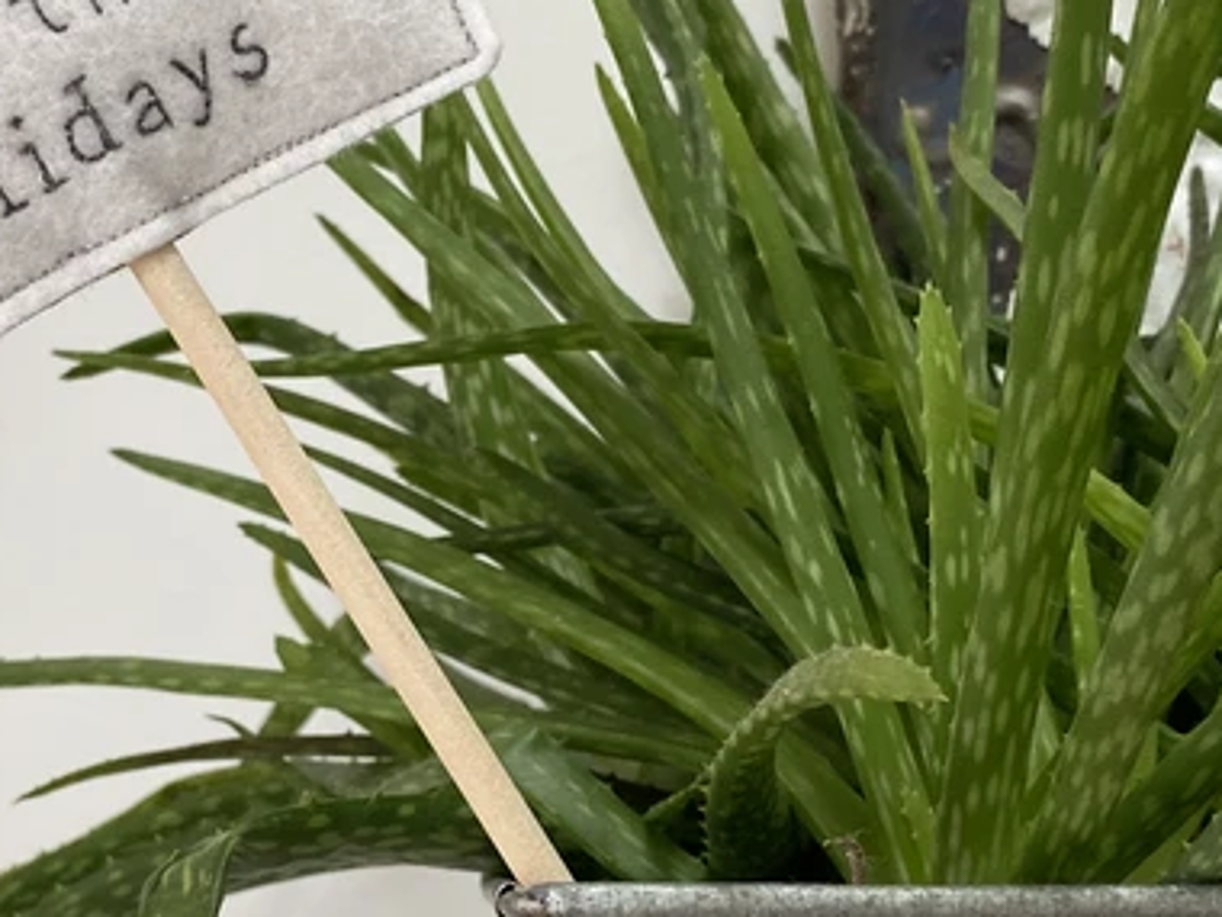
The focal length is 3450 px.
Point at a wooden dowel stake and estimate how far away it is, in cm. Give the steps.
Position in the image: (352, 567)
Endpoints: (152, 252), (551, 883)
Size in pixels = √((551 − 152)² + (883 − 252)²) = 747 px
Real size ≈ 10.0 cm
Distance = focal length × real size / size in pixels = 3450 × 10.0 / 747 = 46.2 cm
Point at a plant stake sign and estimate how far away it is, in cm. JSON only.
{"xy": [4, 11], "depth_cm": 44.5}
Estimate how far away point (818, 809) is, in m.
0.497
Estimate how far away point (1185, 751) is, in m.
0.448
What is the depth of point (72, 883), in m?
0.514
